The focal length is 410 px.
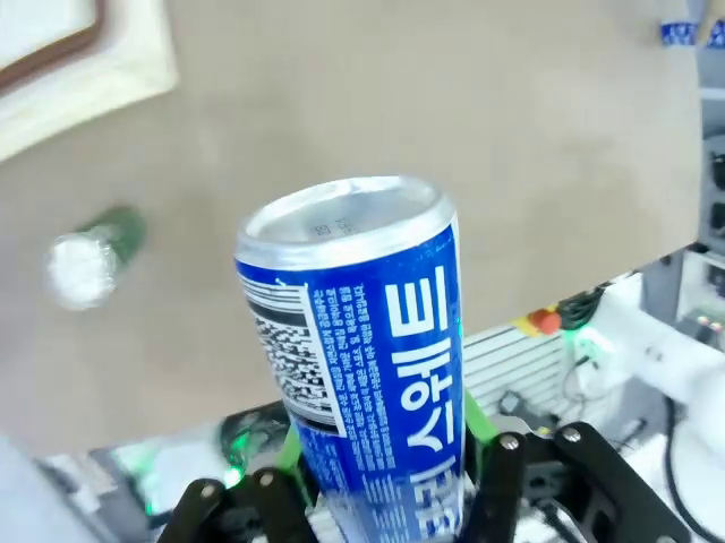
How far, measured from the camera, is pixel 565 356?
29.53 inches

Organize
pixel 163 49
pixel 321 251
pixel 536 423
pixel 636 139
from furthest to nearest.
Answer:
pixel 536 423
pixel 636 139
pixel 163 49
pixel 321 251

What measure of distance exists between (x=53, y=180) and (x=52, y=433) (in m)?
0.320

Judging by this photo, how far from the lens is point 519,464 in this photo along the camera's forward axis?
0.296ft

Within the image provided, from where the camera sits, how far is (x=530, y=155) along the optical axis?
1.488 feet

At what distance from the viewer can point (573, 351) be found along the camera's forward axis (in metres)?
0.738

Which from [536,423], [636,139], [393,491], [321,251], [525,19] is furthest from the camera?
[536,423]

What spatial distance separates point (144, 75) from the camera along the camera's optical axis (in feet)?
0.998

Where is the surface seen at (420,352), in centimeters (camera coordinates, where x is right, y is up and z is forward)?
(1.2, -1.6, 8.7)

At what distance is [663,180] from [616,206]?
5.45 inches

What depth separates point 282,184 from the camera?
0.385 m

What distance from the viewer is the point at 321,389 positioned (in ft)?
0.298

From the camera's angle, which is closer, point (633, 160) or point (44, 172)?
point (44, 172)

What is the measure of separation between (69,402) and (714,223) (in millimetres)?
3011

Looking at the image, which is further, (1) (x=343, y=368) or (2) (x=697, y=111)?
(2) (x=697, y=111)

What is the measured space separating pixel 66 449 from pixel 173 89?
459mm

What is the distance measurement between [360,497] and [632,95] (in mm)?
636

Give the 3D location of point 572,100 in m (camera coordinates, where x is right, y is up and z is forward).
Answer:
(0.267, 0.230, 0.446)

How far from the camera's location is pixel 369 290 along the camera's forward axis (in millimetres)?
79

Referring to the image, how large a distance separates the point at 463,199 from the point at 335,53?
21.1 centimetres

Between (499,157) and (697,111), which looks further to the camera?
(697,111)

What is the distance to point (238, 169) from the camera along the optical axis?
0.368m

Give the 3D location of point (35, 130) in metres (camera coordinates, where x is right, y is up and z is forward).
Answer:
(-0.317, 0.142, 0.282)
